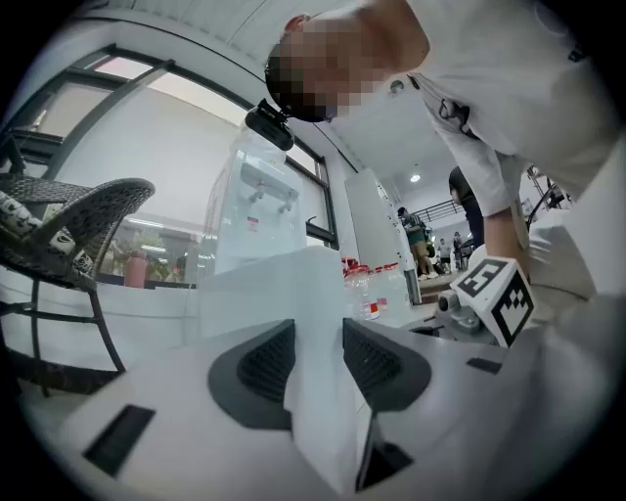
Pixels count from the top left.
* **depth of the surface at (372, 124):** 201.4 centimeters
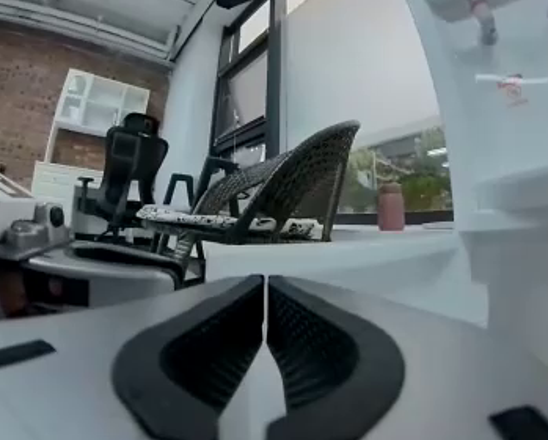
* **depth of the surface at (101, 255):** 18.3 centimeters
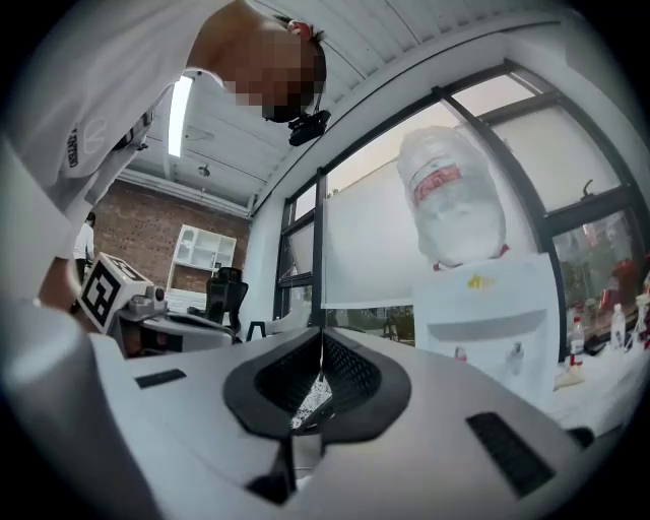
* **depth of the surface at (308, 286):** 188.6 centimeters
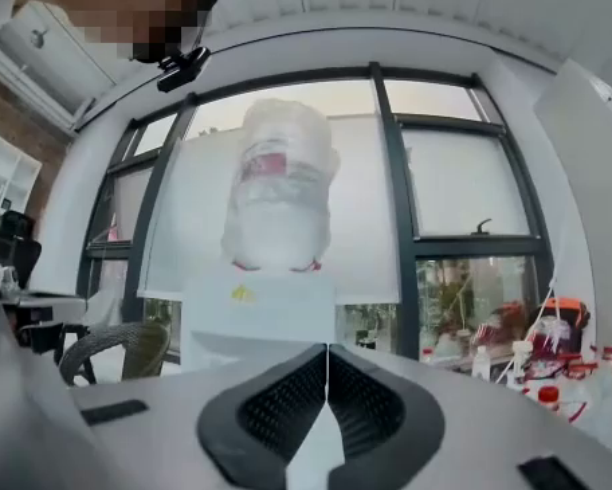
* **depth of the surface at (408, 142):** 106.7 centimeters
